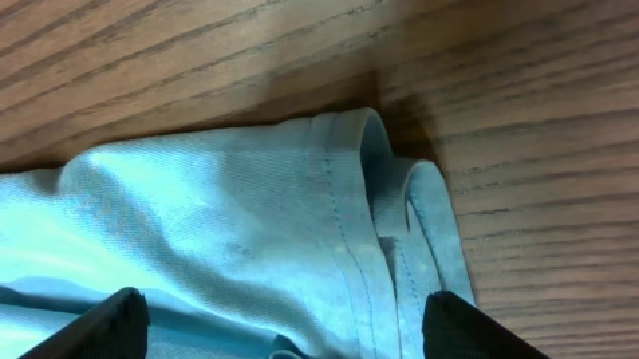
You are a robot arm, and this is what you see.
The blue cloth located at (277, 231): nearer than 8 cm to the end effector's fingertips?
yes
